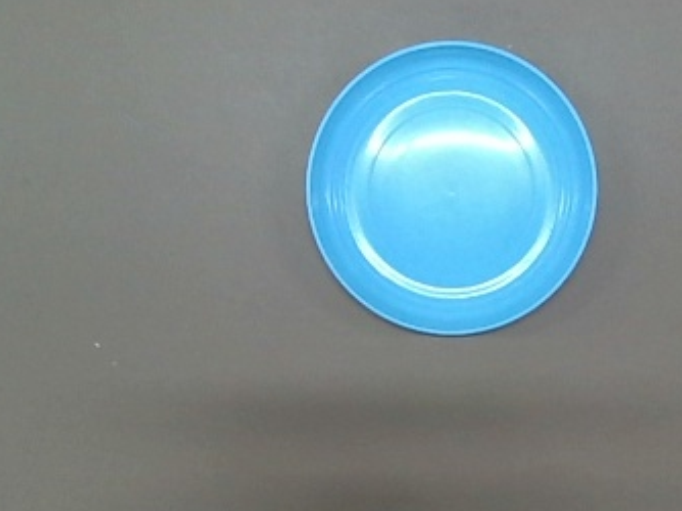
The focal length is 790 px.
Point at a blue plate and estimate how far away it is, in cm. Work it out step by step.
Pixel: (452, 164)
Edges: (349, 85), (554, 290)
Size in pixels = √((554 - 349)² + (290 - 85)²) = 290 px
Real size ≈ 19.7 cm
Distance from the camera = focal length · real size / size in pixels = 790 · 19.7 / 290 = 53.7 cm
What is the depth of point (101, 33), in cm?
54.7
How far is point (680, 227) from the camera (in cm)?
56.8
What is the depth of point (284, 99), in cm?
55.4
